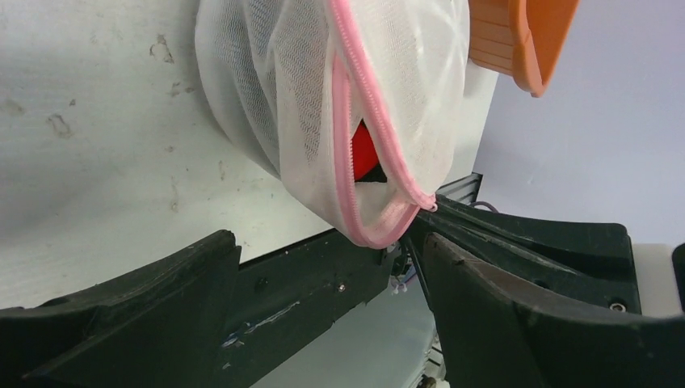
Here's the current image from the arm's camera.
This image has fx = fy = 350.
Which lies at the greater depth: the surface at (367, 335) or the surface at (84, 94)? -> The surface at (367, 335)
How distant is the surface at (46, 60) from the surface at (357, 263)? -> 345 mm
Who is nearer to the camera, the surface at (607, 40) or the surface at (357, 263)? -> The surface at (357, 263)
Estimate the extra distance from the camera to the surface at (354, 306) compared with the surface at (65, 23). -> 312 mm
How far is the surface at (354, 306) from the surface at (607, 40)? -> 616 mm
